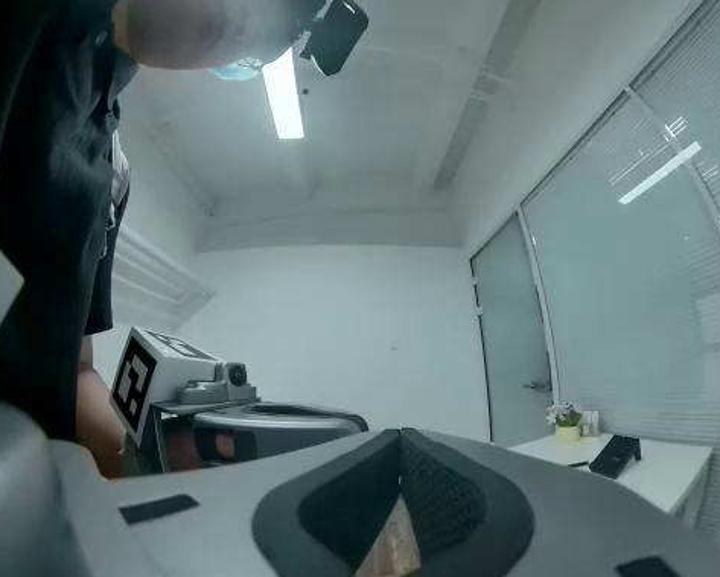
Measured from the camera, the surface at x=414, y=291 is 90.2 inches away.
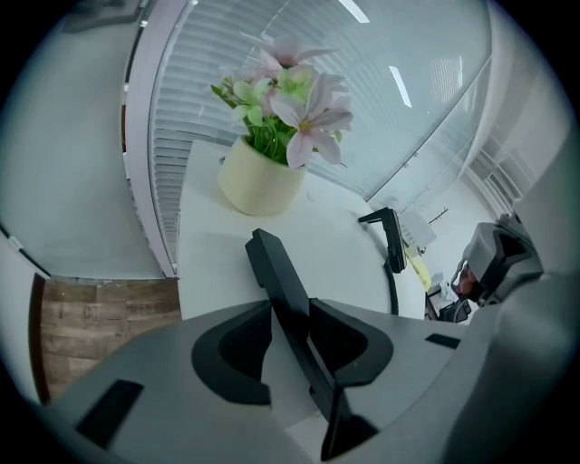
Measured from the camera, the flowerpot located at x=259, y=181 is 6.1 inches away.
